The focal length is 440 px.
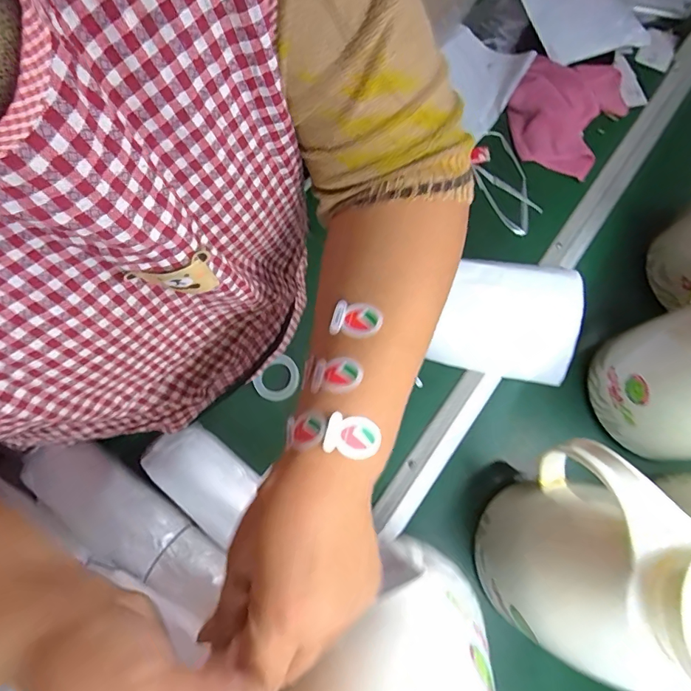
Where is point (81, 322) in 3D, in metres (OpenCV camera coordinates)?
(-0.142, -0.012, 0.238)

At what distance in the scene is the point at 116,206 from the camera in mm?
182

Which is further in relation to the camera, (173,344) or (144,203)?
(173,344)

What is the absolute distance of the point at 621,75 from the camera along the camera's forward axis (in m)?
0.67

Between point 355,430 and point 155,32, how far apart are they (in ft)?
0.65

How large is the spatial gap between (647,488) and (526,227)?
1.338 feet

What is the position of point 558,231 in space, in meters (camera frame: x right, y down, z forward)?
(0.292, -0.156, 0.607)

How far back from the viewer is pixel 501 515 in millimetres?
471

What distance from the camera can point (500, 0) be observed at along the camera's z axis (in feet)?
2.34

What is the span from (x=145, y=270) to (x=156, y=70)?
9.2 cm

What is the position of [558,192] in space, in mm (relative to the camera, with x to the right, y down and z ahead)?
(305, -220, 634)

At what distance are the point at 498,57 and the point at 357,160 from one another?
598mm

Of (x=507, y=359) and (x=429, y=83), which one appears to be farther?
(x=507, y=359)

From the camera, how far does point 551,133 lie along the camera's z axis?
64.1 cm

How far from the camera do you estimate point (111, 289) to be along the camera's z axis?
24.2 centimetres

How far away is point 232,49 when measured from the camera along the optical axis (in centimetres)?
20.2

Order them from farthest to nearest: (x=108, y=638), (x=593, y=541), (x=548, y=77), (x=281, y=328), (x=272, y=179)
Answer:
(x=548, y=77) > (x=281, y=328) > (x=593, y=541) > (x=272, y=179) > (x=108, y=638)

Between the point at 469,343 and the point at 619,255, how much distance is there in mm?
301

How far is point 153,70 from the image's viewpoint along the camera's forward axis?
18.7 centimetres

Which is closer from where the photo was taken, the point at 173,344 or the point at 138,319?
the point at 138,319

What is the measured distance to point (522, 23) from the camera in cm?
69.0

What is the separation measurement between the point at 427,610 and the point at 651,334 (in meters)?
0.41

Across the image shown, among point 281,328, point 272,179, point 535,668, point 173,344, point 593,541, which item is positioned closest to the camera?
point 272,179
